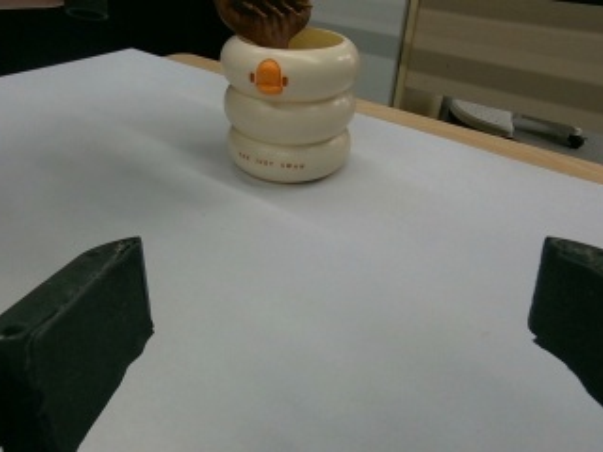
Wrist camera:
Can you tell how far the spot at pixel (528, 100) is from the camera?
1274 millimeters
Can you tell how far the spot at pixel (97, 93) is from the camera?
466 millimeters
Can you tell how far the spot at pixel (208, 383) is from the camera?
184 millimeters
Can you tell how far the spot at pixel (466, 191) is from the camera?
327 millimeters
